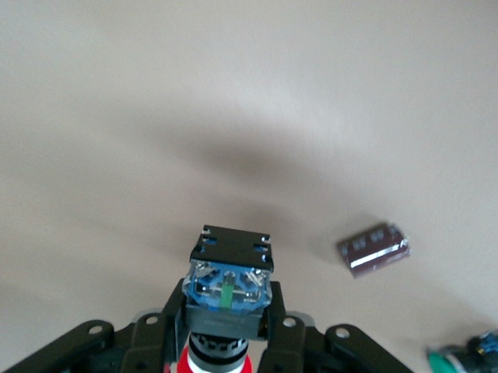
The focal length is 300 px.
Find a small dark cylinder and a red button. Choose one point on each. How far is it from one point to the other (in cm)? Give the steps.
Small dark cylinder: pixel (374, 249), depth ≈ 24.9 cm
Red button: pixel (218, 360), depth ≈ 13.8 cm
Difference across the image ≈ 12.1 cm
Depth difference = 24.9 - 13.8 = 11.1 cm
Distance = √(difference across the image² + depth difference²) = √(12.1² + 11.1²) = 16.4 cm
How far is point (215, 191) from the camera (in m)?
0.27
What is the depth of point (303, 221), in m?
0.27
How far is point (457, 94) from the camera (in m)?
0.24
